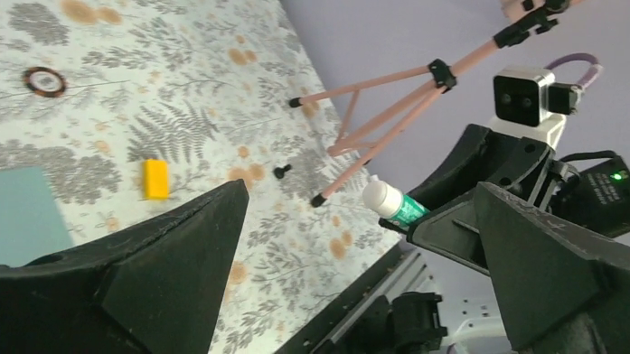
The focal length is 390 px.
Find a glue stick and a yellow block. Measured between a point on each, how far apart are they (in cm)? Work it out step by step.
Glue stick: at (385, 200), depth: about 22.1 cm
Yellow block: at (155, 168), depth: about 48.2 cm
Offset across the image: about 27.2 cm
Depth offset = 48.2 - 22.1 = 26.1 cm
Straight-line distance = sqrt(offset across the image^2 + depth offset^2) = sqrt(27.2^2 + 26.1^2) = 37.7 cm
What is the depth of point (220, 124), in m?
0.621
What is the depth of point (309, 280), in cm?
61.4
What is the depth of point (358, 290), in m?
0.712
